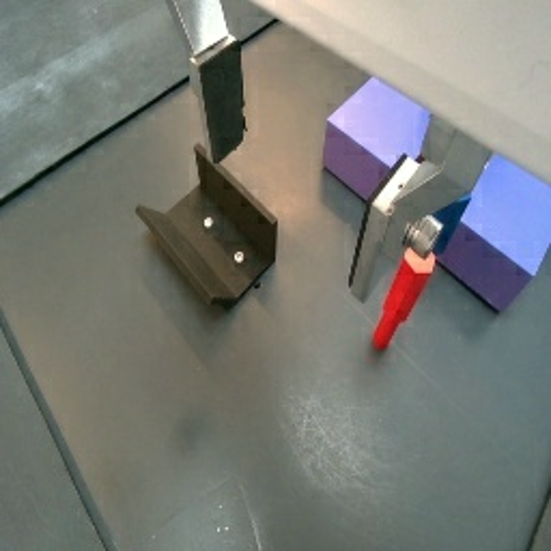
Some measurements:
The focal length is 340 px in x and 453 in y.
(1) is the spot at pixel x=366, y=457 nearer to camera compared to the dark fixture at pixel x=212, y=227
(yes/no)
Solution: Yes
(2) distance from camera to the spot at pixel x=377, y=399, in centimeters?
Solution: Approximately 29.7 centimeters
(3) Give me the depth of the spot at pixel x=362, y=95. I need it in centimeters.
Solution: Approximately 39.5 centimeters
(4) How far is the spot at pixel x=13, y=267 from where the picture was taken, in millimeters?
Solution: Approximately 355 millimeters
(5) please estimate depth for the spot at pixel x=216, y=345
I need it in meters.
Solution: Approximately 0.319 meters
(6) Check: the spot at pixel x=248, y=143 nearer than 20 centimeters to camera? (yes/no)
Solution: No
